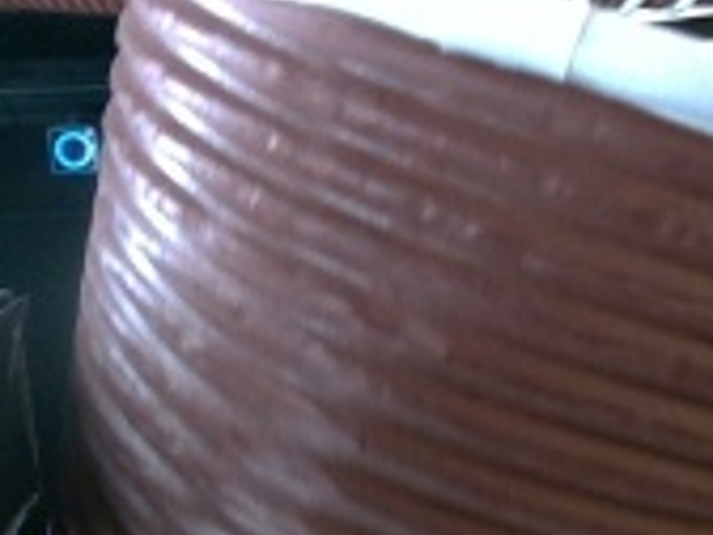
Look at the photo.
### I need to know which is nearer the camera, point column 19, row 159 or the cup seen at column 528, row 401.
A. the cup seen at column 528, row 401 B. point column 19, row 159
A

